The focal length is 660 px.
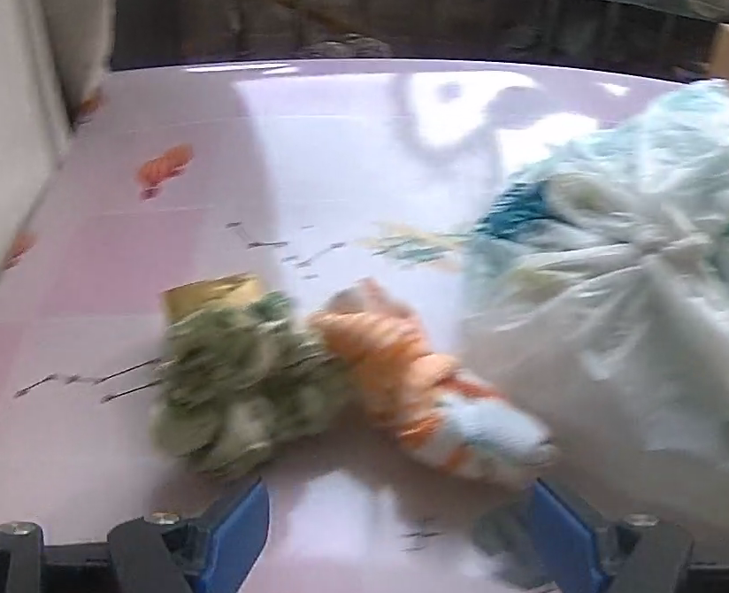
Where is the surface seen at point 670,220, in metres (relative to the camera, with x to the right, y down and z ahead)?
(0.133, -0.034, 0.265)

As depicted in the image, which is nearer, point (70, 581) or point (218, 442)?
point (70, 581)

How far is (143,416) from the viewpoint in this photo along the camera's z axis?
0.311m

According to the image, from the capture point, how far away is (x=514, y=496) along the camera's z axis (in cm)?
27.1

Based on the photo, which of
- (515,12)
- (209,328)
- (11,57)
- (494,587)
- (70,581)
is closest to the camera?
(70,581)

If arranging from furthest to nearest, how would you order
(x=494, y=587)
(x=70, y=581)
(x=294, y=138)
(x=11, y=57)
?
(x=294, y=138) → (x=11, y=57) → (x=494, y=587) → (x=70, y=581)

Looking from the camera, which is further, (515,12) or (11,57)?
(515,12)

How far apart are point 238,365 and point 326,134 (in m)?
0.269

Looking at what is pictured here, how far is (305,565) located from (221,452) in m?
0.058

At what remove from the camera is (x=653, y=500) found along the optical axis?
0.800ft

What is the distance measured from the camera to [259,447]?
26.6cm

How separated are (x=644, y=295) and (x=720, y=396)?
0.175 feet

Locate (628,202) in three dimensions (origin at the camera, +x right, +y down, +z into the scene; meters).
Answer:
(0.121, -0.045, 0.285)

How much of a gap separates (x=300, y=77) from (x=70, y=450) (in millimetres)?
387

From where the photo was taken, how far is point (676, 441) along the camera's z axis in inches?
9.24

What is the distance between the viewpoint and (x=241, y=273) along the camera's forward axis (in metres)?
0.385

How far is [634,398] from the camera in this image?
0.798ft

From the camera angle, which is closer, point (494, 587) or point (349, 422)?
point (494, 587)

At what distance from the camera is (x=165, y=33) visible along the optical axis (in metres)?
0.861

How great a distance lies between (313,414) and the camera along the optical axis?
0.270m

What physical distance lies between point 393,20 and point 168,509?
4.812ft

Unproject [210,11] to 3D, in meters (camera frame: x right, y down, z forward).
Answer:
(-0.383, -0.699, 1.480)

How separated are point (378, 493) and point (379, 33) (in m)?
1.462
